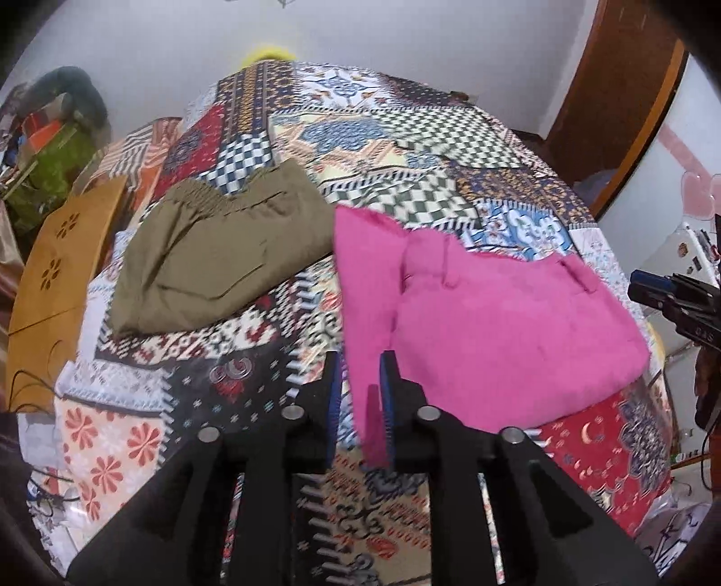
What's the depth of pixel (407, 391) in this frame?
Around 9.2 centimeters.
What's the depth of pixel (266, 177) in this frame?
Around 30.3 centimeters.
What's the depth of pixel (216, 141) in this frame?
Around 38.0 centimeters.
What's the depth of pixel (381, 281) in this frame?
Around 19.4 centimeters.
